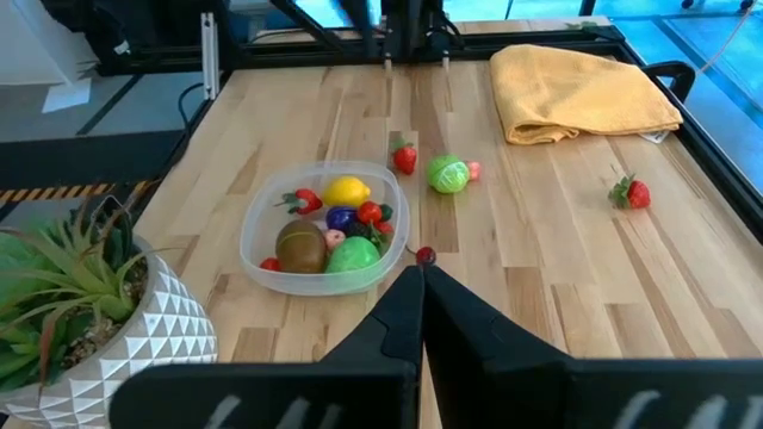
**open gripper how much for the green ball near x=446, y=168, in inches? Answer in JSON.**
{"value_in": 2}

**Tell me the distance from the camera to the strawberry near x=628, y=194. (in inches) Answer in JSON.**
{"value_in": 17}

